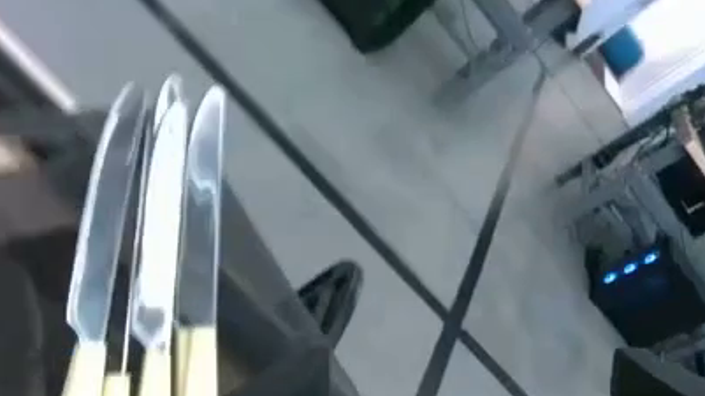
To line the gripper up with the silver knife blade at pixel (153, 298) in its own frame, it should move 12 centimetres to the left and 3 centimetres down.
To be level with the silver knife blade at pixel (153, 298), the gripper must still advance 11 centimetres.
